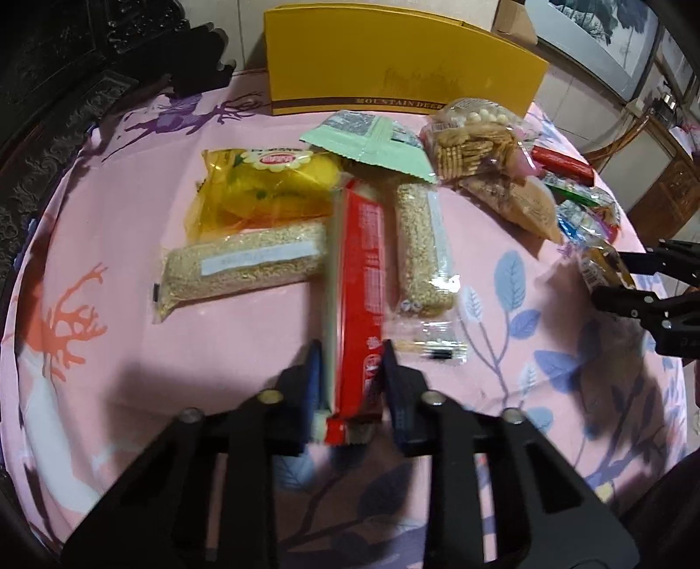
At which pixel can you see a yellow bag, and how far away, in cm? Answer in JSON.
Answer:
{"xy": [267, 188], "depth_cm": 13.9}

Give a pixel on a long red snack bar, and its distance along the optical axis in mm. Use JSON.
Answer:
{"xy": [356, 280], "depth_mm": 119}

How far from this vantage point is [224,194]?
0.451 ft

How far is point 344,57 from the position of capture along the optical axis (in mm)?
191

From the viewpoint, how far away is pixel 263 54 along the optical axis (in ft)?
1.066

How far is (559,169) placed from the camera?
0.657 feet

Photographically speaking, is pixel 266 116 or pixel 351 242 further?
pixel 266 116

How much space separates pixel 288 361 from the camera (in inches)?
4.91

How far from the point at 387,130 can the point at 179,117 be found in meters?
0.267

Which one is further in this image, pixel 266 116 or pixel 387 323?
pixel 266 116

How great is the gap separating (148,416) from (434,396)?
0.466 ft

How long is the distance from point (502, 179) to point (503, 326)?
0.368ft

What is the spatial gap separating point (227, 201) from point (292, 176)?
0.137 feet

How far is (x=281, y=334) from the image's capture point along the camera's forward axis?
131 mm

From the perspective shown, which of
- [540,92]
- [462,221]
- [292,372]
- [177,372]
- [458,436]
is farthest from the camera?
[540,92]

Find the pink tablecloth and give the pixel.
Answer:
(109, 350)

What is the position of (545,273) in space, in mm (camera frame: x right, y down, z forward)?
(146, -4, 162)

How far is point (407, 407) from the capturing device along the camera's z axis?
78 mm

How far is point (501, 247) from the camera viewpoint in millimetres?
170

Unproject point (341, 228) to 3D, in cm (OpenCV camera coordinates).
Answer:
(-0.4, -2.4, 12.7)
